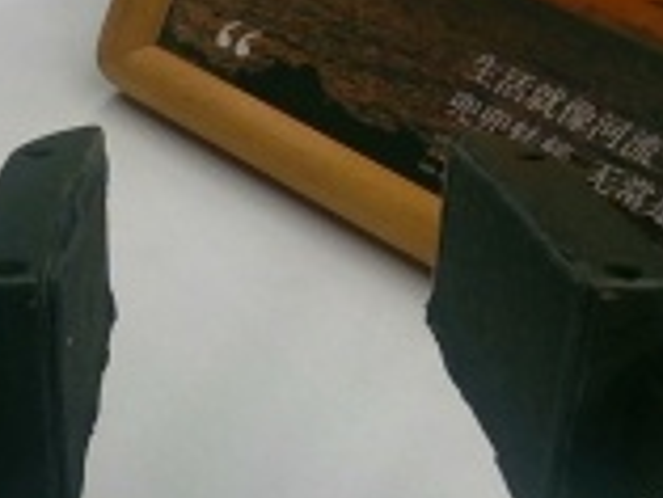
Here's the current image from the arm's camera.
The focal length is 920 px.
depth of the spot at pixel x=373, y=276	21.8 cm.
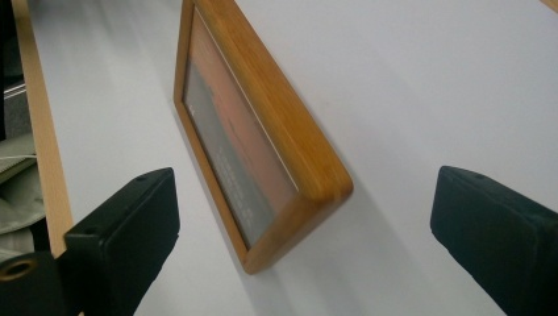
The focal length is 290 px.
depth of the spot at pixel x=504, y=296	6.7 cm.
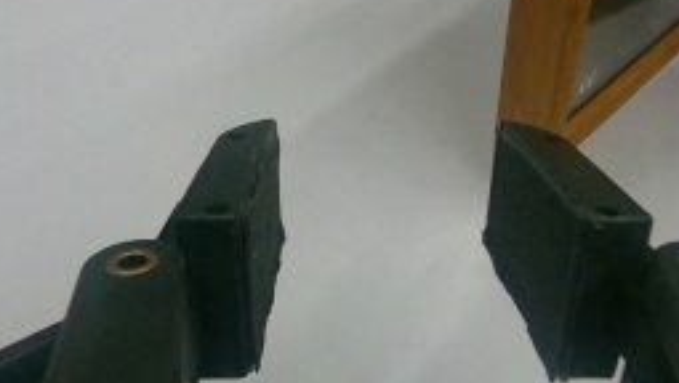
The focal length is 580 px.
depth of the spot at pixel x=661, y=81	29.4 cm.
